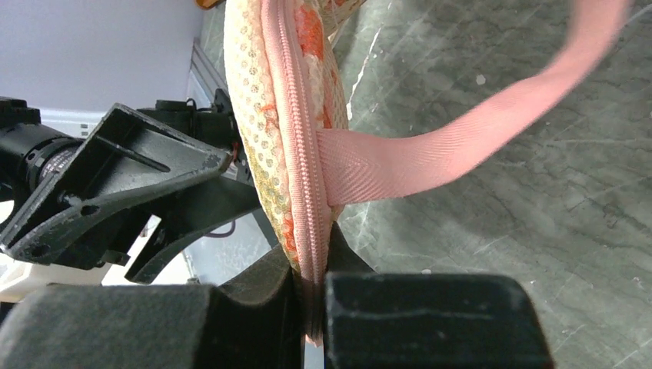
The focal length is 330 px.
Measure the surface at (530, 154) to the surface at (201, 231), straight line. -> 9.3 inches
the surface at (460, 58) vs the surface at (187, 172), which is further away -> the surface at (460, 58)
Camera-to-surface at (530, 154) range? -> 8.4 inches
